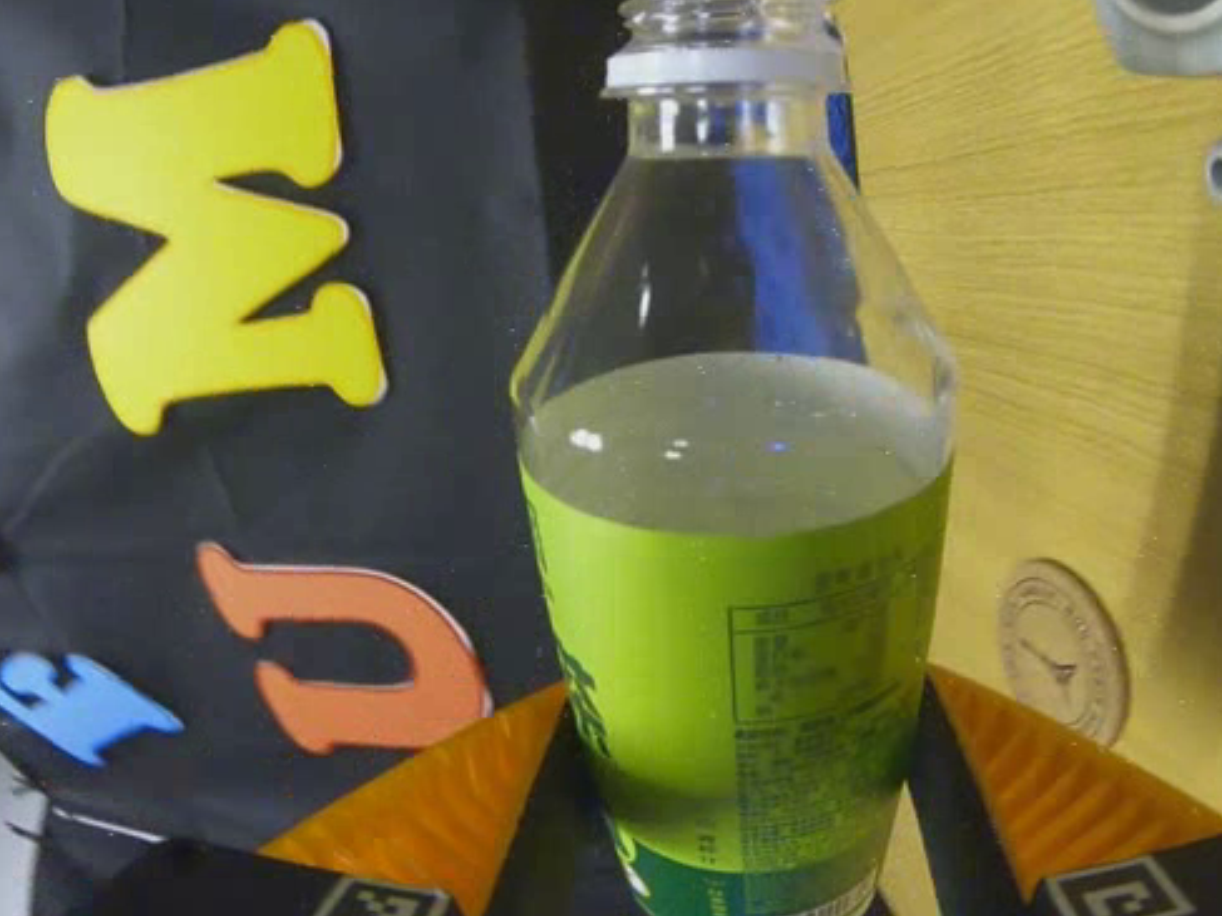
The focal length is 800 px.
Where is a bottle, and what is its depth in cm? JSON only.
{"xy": [728, 377], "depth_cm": 9.2}
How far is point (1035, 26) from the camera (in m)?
0.233
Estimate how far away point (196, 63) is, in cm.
49.5
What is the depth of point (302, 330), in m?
0.560
